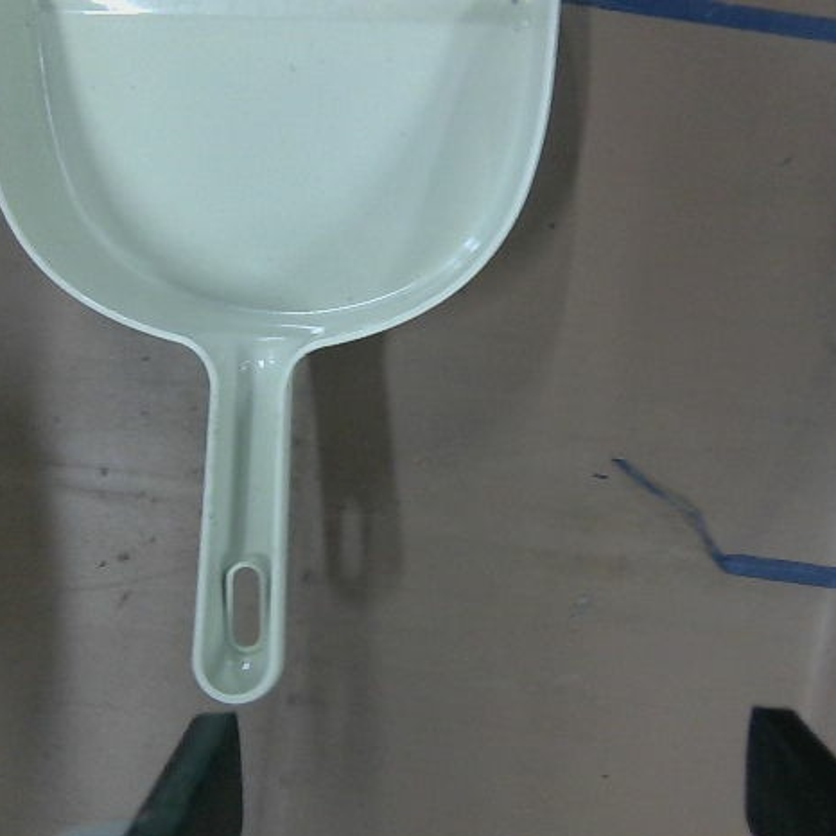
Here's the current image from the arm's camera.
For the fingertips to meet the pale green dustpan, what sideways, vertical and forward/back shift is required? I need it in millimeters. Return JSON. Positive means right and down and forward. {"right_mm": -87, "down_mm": -144, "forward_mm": 223}
